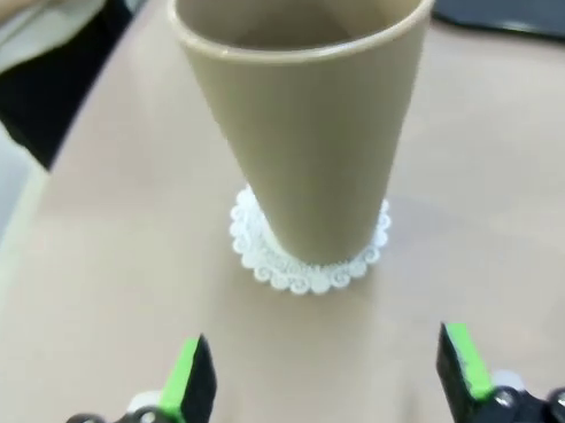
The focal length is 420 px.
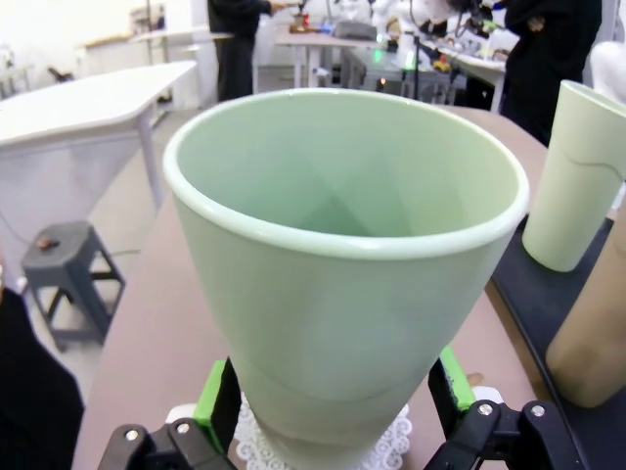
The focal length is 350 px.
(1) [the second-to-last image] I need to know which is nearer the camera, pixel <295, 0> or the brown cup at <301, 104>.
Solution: The brown cup at <301, 104>.
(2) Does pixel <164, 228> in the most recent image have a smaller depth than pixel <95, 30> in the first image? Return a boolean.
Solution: True
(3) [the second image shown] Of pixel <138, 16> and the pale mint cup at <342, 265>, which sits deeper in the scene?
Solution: Pixel <138, 16>.
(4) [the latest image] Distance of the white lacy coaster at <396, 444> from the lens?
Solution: 6.5 inches.
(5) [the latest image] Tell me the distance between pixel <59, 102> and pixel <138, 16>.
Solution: 139.4 inches.
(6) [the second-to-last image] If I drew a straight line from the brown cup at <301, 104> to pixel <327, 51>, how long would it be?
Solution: 0.8 inches.
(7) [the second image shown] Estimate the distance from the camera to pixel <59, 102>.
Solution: 31.3 inches.
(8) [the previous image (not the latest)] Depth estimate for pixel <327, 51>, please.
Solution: 3.9 inches.
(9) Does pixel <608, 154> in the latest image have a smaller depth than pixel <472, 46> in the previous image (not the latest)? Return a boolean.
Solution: True
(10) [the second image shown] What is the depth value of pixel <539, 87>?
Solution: 38.8 inches.
